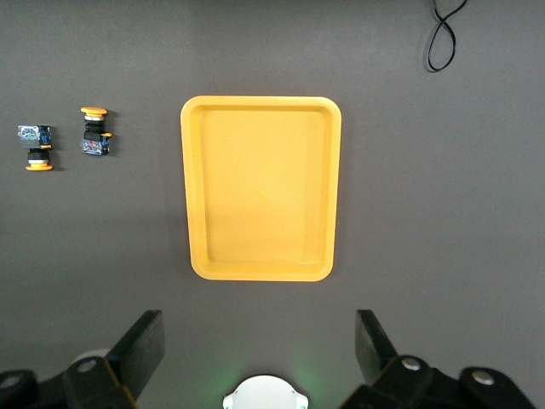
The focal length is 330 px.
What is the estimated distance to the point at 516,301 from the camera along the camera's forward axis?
656 mm

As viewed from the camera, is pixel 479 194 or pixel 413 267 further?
pixel 413 267

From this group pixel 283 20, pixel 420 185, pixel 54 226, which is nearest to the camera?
pixel 283 20

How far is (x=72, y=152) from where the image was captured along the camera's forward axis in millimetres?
598

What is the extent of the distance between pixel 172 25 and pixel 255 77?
15.6cm

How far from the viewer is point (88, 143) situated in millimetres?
566

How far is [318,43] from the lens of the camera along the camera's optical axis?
534 millimetres

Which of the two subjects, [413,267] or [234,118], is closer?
[234,118]

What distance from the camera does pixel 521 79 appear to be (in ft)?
1.77

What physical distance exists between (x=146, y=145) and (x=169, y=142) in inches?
1.61

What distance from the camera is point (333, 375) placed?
2.358ft

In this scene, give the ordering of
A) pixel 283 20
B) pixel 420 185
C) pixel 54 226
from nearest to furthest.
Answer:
pixel 283 20
pixel 420 185
pixel 54 226

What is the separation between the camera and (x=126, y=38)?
0.54 metres

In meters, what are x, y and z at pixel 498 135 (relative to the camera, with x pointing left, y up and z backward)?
(-0.389, 0.121, -0.567)

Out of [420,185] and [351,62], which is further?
[420,185]

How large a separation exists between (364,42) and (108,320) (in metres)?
0.73

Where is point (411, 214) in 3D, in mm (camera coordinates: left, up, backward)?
(-255, -16, -611)

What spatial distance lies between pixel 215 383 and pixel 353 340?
32.4 cm

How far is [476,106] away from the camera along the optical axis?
55.4cm

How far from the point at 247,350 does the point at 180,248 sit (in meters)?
0.27

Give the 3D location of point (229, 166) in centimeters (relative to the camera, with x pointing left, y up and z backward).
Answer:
(8.1, 7.0, -59.3)

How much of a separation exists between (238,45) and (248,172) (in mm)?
211

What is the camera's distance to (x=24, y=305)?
69.0cm
